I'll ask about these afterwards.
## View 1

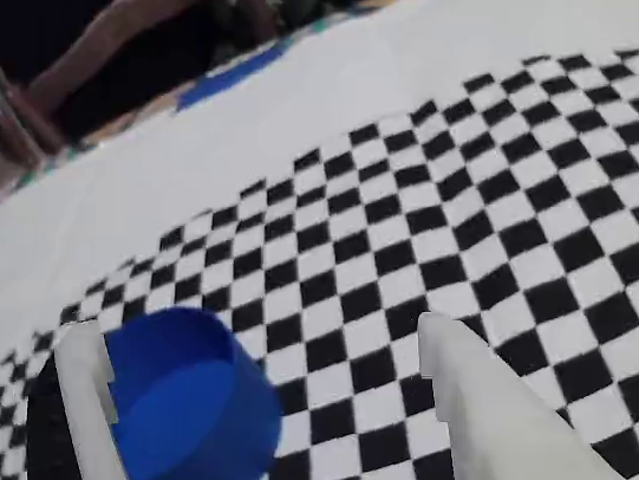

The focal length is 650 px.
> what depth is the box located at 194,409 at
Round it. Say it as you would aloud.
Thirty centimetres.
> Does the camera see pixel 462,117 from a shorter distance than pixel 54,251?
Yep.
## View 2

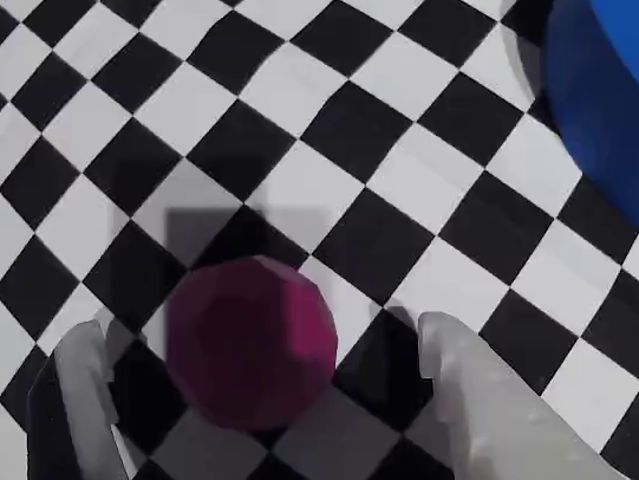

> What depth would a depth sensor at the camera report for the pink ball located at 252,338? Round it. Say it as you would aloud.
Eleven centimetres.
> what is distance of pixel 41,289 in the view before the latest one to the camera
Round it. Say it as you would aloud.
Forty-five centimetres.
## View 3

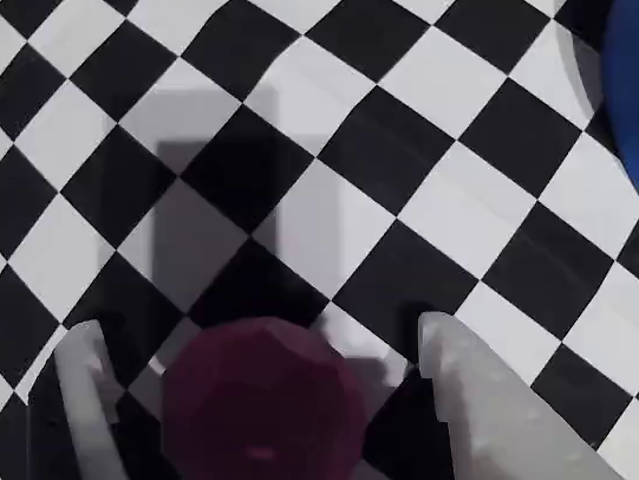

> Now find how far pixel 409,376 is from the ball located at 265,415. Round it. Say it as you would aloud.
Four centimetres.
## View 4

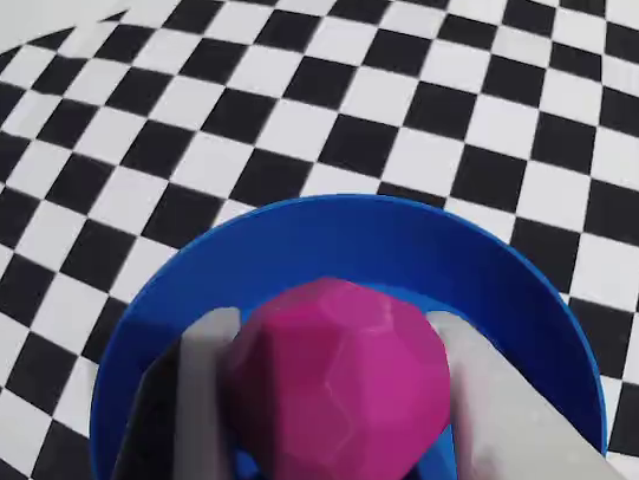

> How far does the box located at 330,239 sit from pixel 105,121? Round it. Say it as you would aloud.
Ten centimetres.
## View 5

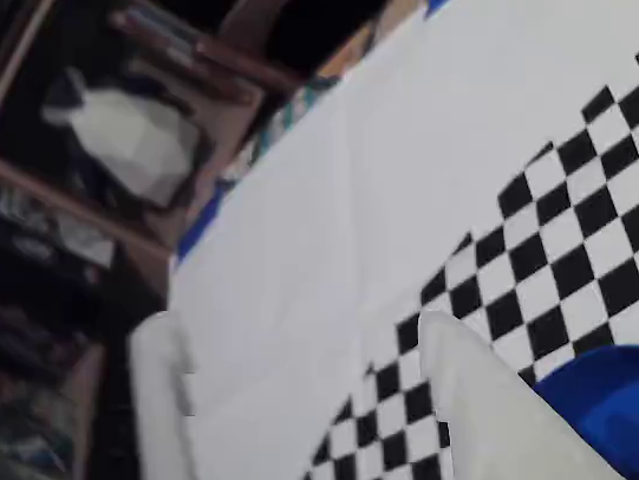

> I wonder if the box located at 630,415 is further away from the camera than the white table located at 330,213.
Nope.
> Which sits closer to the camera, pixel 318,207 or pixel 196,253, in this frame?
Pixel 318,207.
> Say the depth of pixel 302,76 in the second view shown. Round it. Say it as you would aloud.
Sixteen centimetres.
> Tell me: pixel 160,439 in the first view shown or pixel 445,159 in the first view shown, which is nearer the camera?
Pixel 160,439 in the first view shown.
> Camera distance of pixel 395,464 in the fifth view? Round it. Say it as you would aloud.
Thirty-one centimetres.
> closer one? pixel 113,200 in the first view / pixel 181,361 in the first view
Pixel 181,361 in the first view.
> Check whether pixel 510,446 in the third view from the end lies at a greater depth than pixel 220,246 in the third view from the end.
Nope.
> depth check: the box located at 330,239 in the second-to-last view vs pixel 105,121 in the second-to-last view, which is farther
Pixel 105,121 in the second-to-last view.
